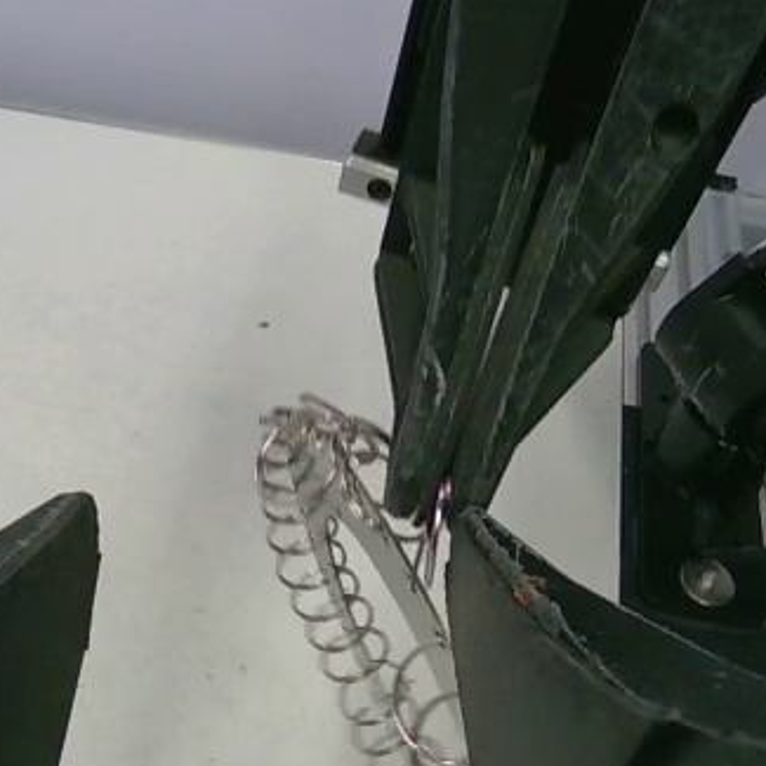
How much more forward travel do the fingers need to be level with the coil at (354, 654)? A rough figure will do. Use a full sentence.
Ignoring sideways offset, the coil at (354, 654) is ahead of the fingertips along the gripper's axis by 5 in.
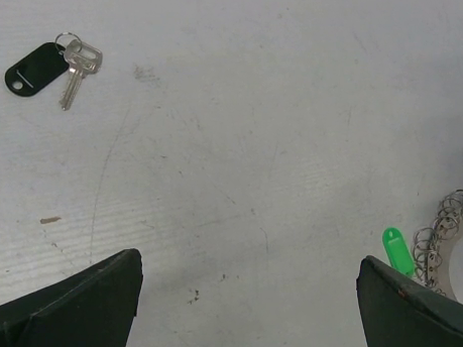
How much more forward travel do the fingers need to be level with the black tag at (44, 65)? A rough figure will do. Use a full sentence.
Ignoring sideways offset, the black tag at (44, 65) is ahead of the fingertips along the gripper's axis by 7 in.
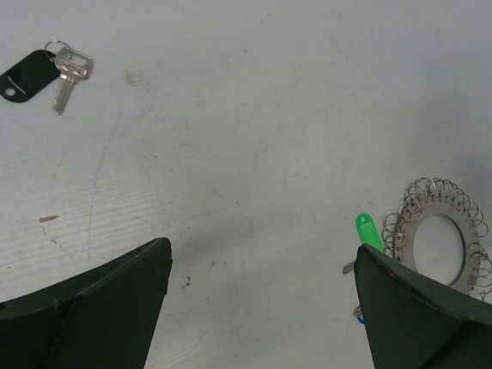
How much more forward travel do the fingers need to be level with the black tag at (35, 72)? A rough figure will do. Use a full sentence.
Ignoring sideways offset, the black tag at (35, 72) is ahead of the fingertips along the gripper's axis by 6 in.
